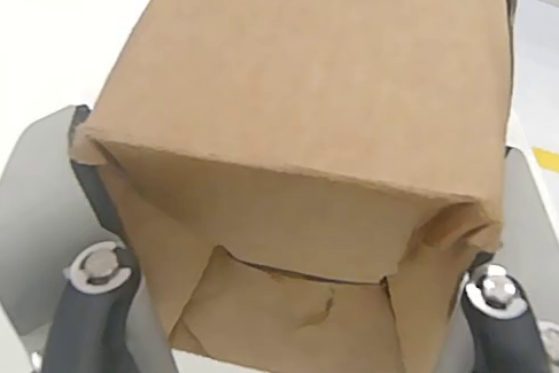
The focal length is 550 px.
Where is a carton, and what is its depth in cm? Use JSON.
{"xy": [313, 90], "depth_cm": 9.8}
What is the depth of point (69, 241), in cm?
9.2
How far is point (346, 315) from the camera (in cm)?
12.3
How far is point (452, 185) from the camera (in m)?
0.089
